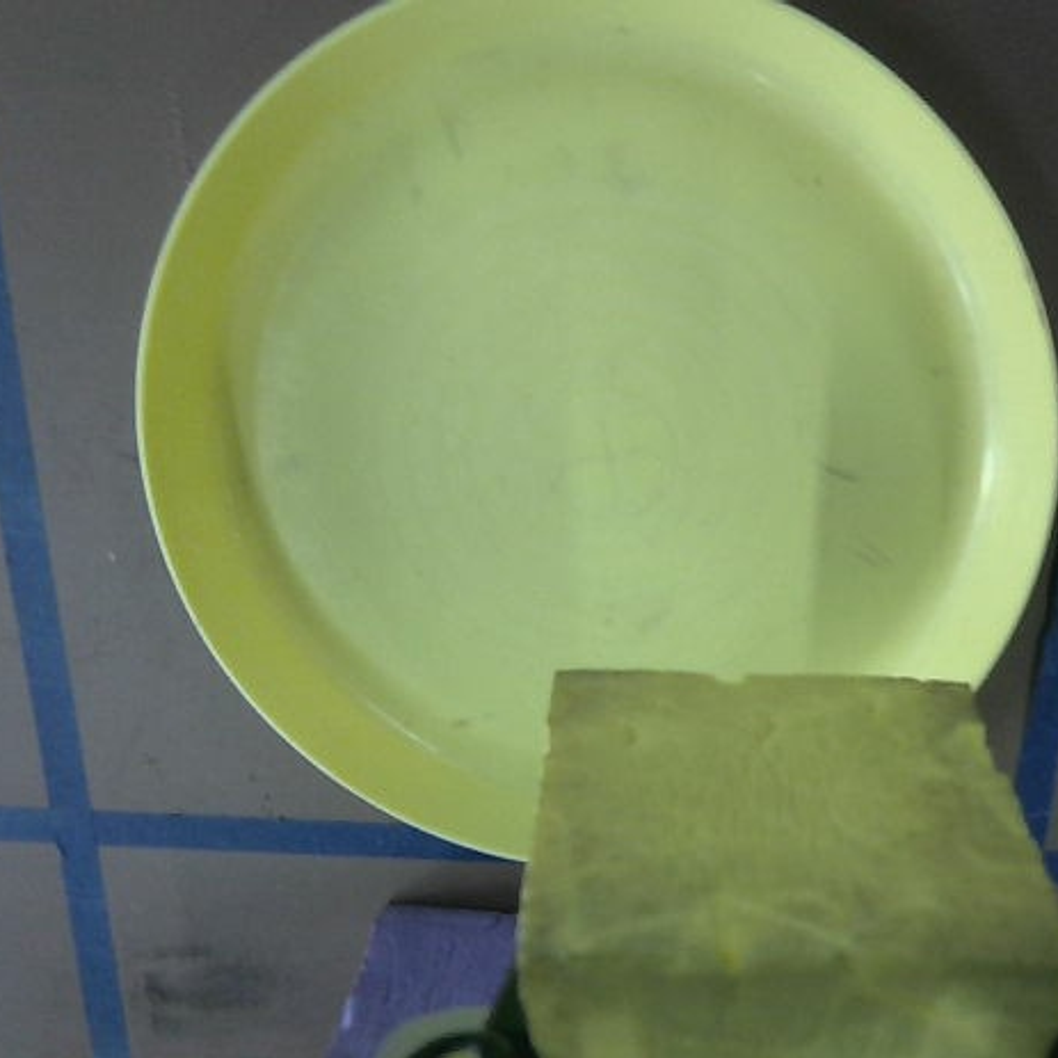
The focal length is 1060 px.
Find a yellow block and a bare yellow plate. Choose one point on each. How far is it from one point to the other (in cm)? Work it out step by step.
Yellow block: pixel (794, 892), depth ~ 12.0 cm
Bare yellow plate: pixel (588, 412), depth ~ 22.5 cm
Difference in the image plane ~ 7.6 cm
Depth difference = 22.5 - 12.0 = 10.5 cm
Distance = sqrt(difference in the image plane**2 + depth difference**2) = sqrt(7.6**2 + 10.5**2) = 13.0 cm
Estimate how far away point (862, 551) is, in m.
0.235
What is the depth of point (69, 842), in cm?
26.2
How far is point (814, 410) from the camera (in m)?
0.225
